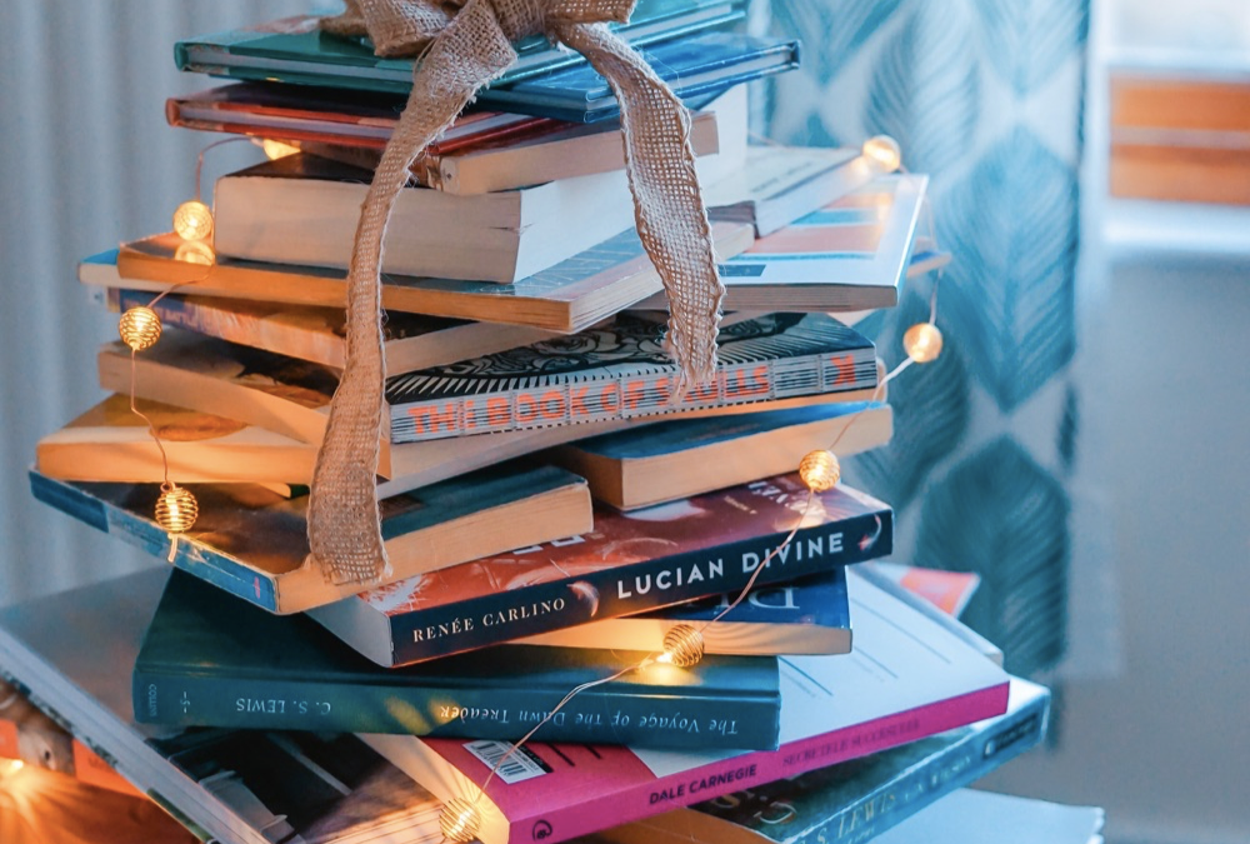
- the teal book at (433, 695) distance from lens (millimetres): 614
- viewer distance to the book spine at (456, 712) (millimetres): 615
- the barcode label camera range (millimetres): 609
